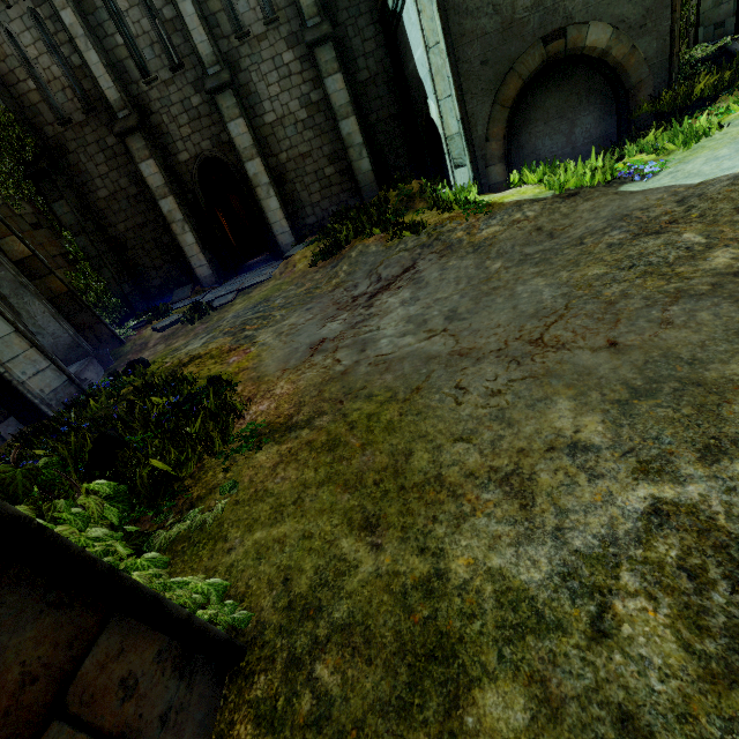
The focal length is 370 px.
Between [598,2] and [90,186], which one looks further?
[90,186]

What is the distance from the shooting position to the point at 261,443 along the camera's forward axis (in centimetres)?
348

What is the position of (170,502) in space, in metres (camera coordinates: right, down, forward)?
(-1.51, 1.01, 2.79)

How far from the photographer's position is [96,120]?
1193cm

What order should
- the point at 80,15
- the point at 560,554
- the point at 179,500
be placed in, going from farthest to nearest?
the point at 80,15 > the point at 179,500 > the point at 560,554

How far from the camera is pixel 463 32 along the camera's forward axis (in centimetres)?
725

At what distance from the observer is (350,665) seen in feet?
5.98

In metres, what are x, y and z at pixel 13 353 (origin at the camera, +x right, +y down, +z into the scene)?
(-6.32, -0.28, 6.55)

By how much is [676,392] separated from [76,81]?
55.6 feet

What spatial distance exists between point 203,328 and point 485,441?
341 inches

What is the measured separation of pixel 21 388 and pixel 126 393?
1.81 meters

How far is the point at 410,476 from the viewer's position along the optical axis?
2.65 metres

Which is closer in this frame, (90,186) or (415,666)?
(415,666)

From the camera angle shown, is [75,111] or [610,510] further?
[75,111]

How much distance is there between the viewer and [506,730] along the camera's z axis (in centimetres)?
146

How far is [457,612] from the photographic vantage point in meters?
1.86

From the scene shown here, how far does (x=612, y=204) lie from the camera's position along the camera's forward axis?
17.6 ft

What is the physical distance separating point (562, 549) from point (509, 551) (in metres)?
0.27

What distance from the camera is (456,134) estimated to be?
8.05 meters

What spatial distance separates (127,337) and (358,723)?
40.4 ft

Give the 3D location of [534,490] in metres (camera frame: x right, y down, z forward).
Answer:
(1.01, 0.74, 2.26)

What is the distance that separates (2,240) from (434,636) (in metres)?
12.6

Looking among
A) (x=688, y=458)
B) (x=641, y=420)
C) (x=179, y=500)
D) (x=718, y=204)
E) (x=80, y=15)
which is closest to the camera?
(x=688, y=458)
